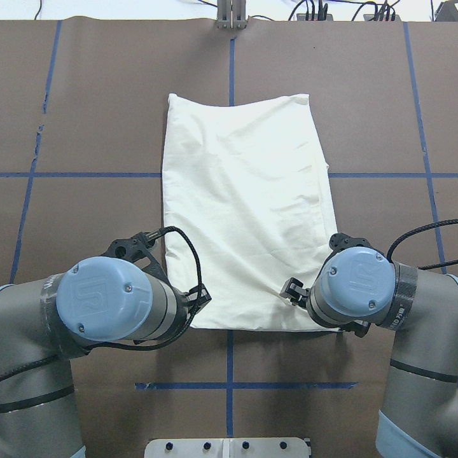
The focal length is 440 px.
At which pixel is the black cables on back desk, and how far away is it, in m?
(312, 7), 1.138 m
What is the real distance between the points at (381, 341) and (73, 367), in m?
0.54
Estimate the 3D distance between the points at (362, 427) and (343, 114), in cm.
61.3
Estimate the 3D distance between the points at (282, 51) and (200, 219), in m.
0.45
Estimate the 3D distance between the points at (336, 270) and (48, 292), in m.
0.30
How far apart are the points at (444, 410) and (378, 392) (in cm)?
28.7
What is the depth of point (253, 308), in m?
0.77
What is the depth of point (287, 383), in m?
0.76
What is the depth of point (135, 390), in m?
0.76
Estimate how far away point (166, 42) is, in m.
1.02
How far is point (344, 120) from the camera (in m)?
0.94
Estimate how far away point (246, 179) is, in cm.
88.9
